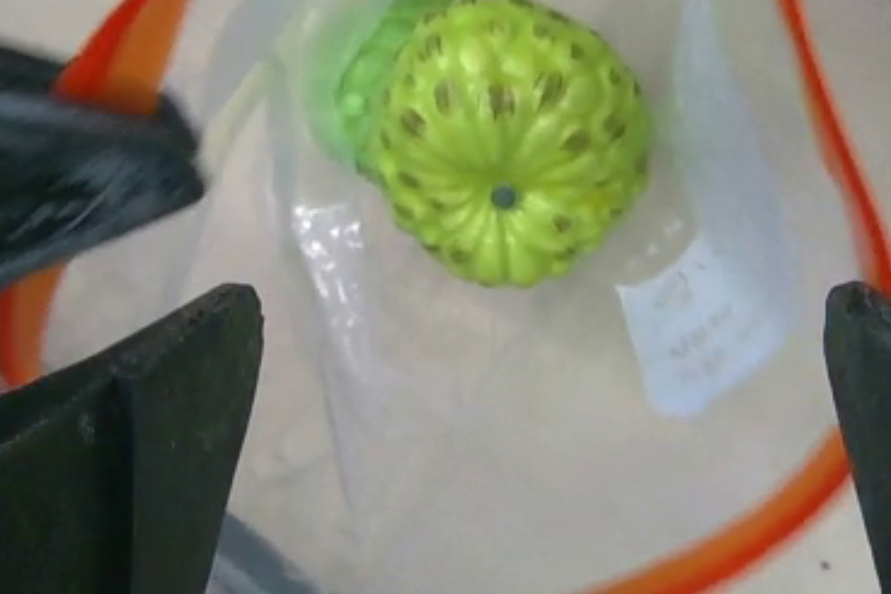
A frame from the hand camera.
finger-to-bumpy green fruit @ 509,153 gap (centimeters) = 9
